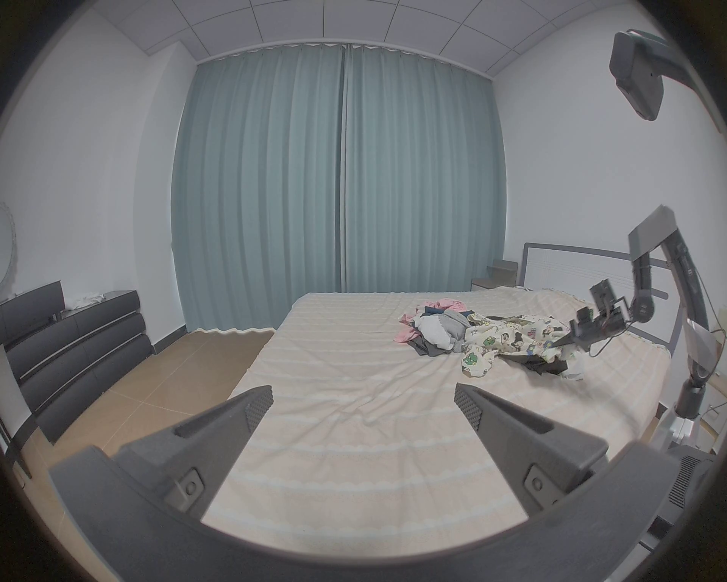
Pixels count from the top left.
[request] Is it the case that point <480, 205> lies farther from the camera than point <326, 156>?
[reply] Yep.
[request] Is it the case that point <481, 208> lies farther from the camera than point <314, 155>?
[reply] Yep.
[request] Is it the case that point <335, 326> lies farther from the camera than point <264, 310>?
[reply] Nope.
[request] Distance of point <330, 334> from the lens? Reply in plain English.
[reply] About 0.80 metres from the camera.
